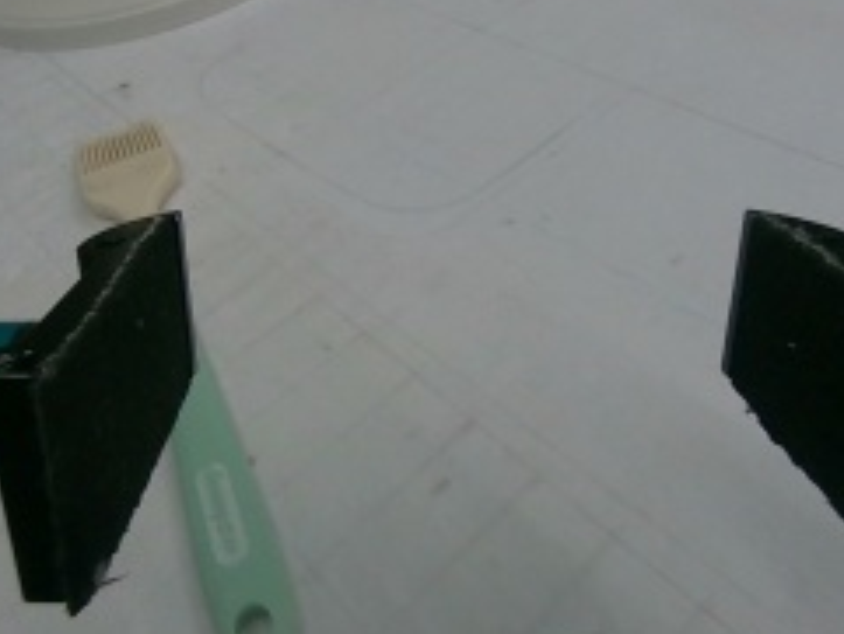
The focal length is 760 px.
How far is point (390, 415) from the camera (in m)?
0.179
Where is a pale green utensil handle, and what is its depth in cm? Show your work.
Position in the image: (236, 537)
Edge pixels: (187, 514), (261, 492)
Apparent size = sqrt((261 - 187)^2 + (514 - 492)^2) = 77 px
Physical size: about 1.6 cm
Depth = focal length * physical size / apparent size = 760 * 1.6 / 77 = 15.8 cm
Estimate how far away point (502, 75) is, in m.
0.278
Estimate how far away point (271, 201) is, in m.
0.244
